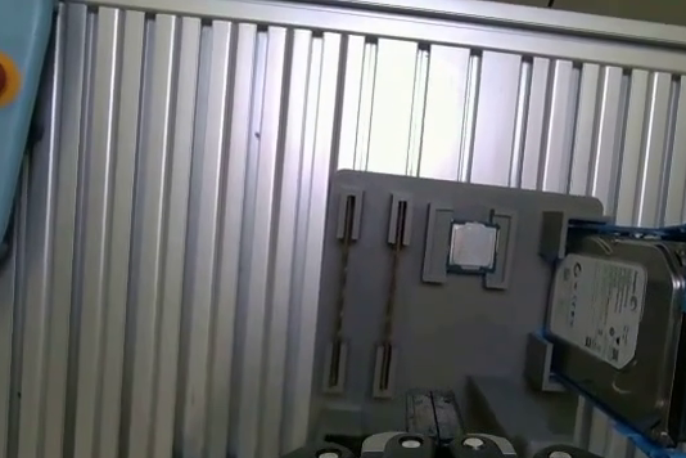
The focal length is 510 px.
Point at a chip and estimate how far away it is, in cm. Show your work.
Position in the image: (470, 246)
Edges: (470, 272), (475, 223)
Size in pixels = sqrt((475 - 470)^2 + (272 - 223)^2) = 49 px
Actual size ≈ 3.6 cm
Depth = focal length * actual size / size in pixels = 510 * 3.6 / 49 = 37.5 cm
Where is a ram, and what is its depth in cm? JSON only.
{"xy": [391, 297], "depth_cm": 37.3}
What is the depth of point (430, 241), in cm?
36.6
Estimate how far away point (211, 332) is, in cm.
37.9
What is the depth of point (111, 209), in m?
0.37
